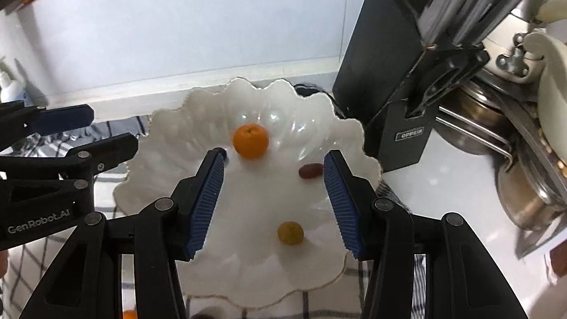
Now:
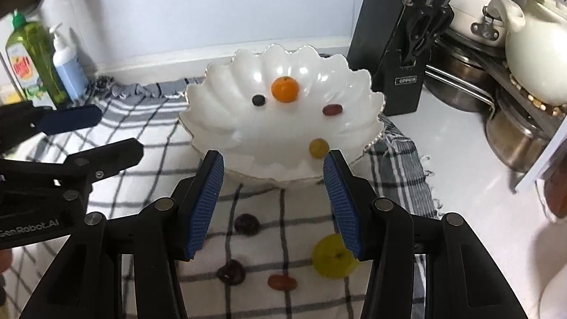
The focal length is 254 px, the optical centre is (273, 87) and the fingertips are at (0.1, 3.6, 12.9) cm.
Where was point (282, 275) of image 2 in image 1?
out of view
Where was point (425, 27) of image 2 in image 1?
[449, 79]
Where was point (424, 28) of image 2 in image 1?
[448, 80]
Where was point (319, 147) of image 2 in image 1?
[290, 234]
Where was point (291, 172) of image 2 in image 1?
[254, 267]
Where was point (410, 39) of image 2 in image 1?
[425, 92]
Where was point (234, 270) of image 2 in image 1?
out of view
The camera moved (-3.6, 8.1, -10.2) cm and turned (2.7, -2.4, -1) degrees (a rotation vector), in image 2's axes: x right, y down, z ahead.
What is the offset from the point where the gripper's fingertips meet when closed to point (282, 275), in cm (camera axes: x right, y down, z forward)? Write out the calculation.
Same point in image 1: out of view, so can't triangulate
Estimated depth ~ 19.9 cm
Right of the camera ~ 0.9 cm
Down from the camera ~ 18.5 cm
From the fingertips = (right, down, depth) - fingertips = (0.9, 18.5, 19.9) - (0.1, 3.6, 12.9) = (0.8, 14.9, 7.0) cm
Between the fingers? no
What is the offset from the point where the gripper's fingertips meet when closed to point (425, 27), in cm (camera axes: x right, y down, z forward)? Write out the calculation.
Same point in image 1: (449, 79)
Lens distortion: too large to triangulate
Estimated depth ~ 27.5 cm
Right of the camera ~ 19.4 cm
Down from the camera ~ -7.6 cm
From the fingertips = (right, down, depth) - fingertips = (19.4, -7.6, 27.5) - (0.1, 3.6, 12.9) = (19.3, -11.2, 14.6) cm
Between the fingers? no
